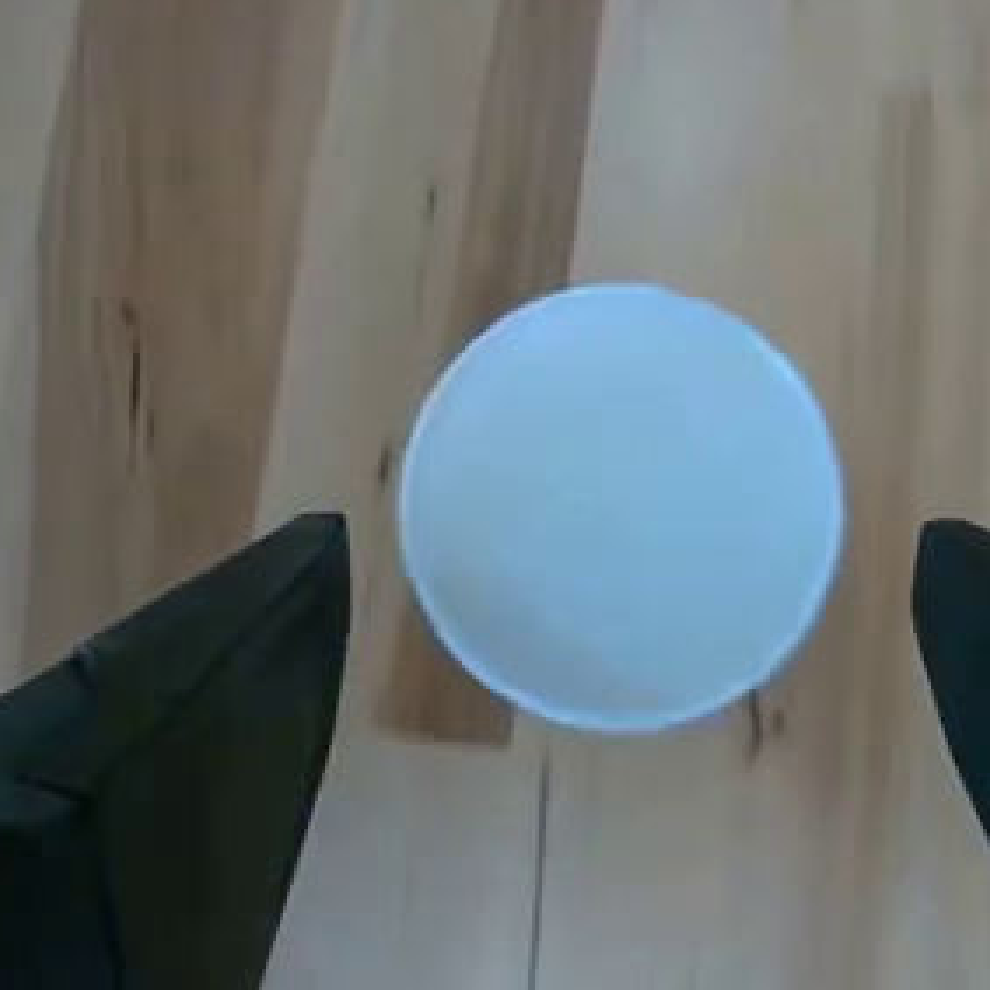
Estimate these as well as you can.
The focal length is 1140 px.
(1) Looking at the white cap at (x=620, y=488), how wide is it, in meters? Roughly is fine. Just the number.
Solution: 0.04
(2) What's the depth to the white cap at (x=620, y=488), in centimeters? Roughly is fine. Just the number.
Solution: 11
